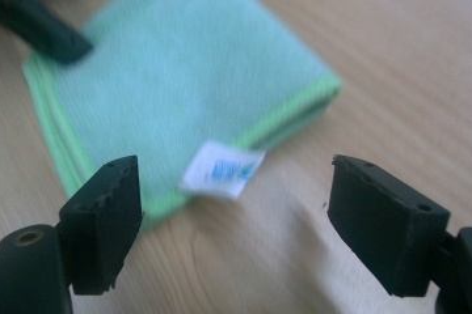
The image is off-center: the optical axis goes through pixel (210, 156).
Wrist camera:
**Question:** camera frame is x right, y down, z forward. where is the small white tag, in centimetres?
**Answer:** (0.6, 0.4, 12.4)

